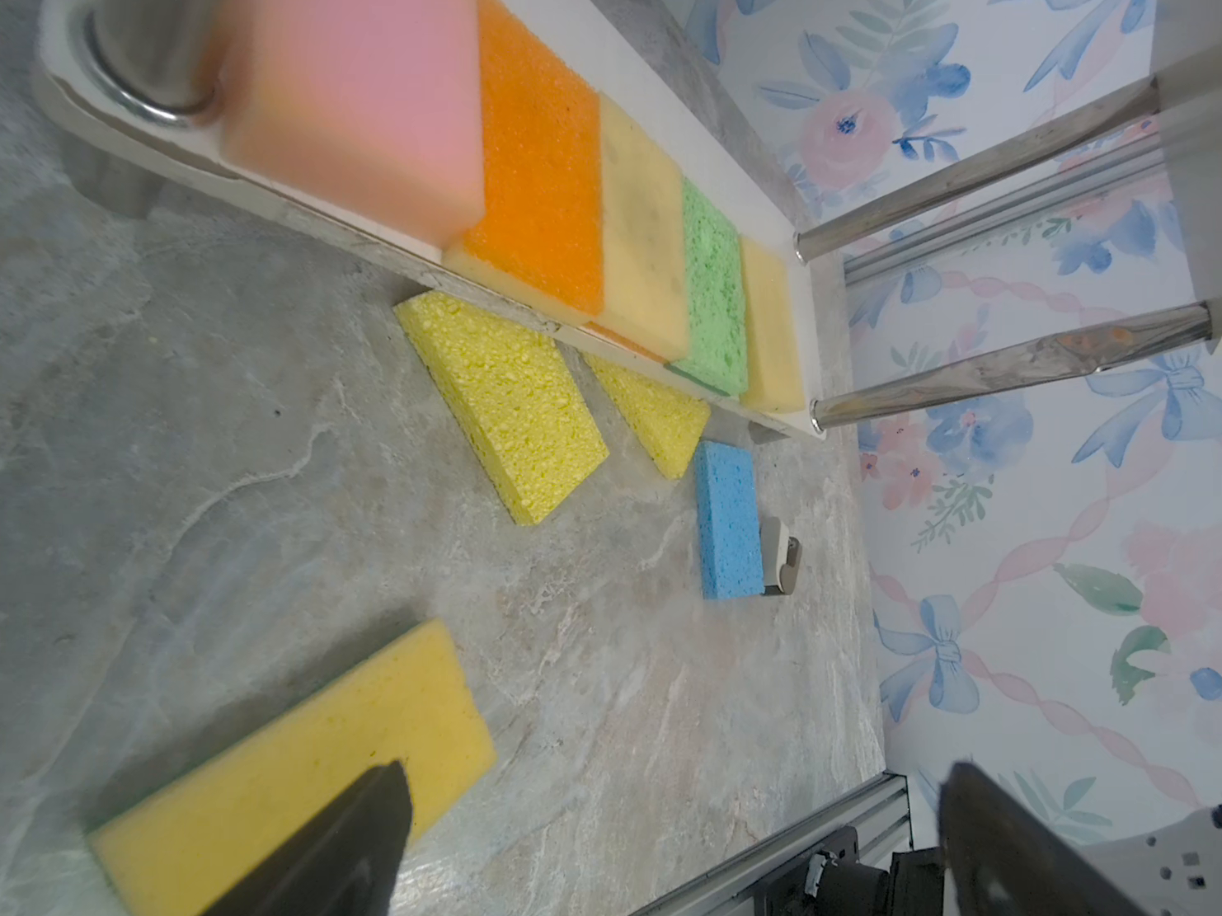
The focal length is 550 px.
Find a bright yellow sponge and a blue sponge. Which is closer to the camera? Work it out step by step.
Bright yellow sponge: at (776, 392), depth: about 40.1 cm
Blue sponge: at (726, 486), depth: about 46.9 cm
Compare the depths: 40.1 < 46.9
Answer: bright yellow sponge
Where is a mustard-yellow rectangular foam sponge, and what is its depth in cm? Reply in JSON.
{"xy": [182, 846], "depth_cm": 16.8}
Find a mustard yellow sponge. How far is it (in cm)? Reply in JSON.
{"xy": [665, 416], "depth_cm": 40.8}
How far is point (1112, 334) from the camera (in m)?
0.381
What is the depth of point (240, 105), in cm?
15.2
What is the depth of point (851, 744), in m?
0.625
